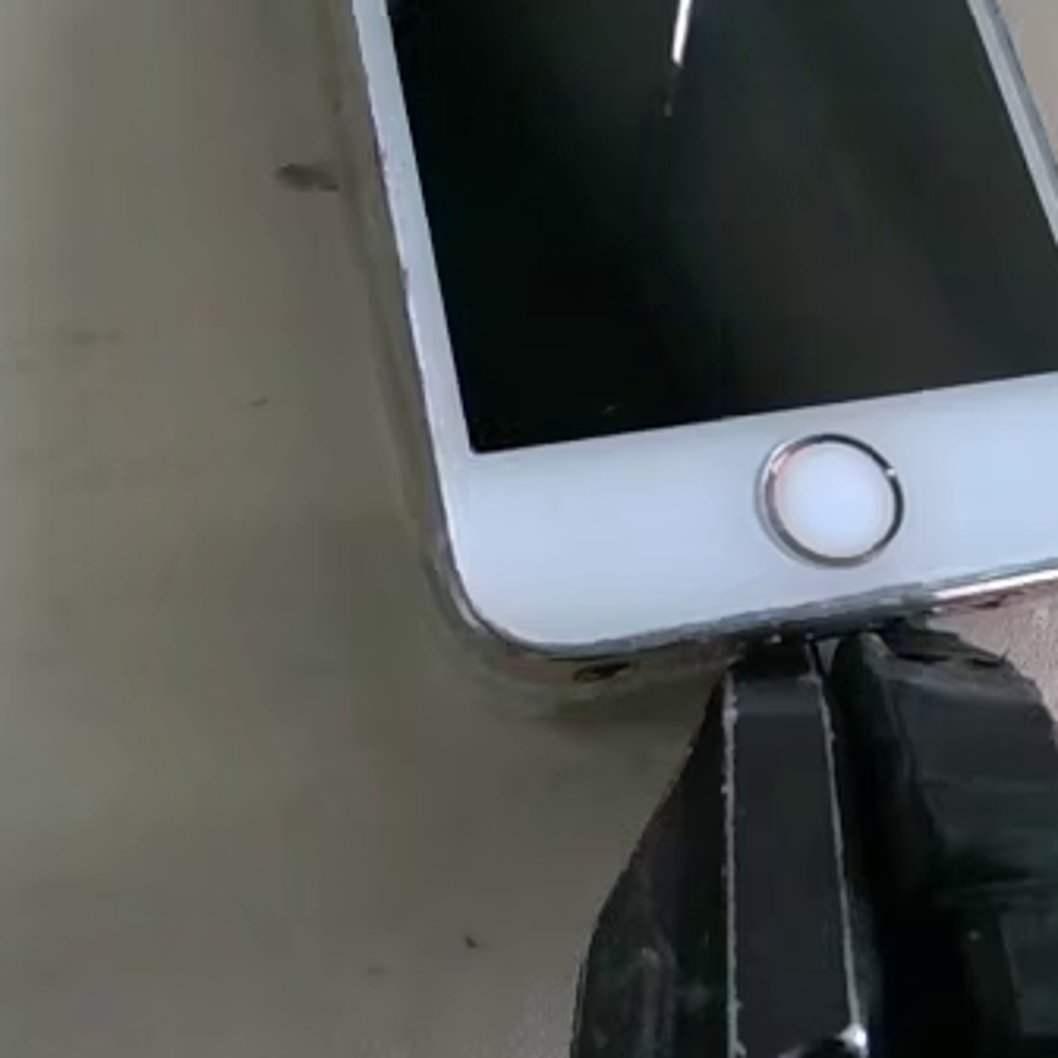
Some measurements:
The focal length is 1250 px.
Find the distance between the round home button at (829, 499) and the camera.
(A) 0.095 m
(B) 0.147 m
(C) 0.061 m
A
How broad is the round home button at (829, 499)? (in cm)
1.1 cm
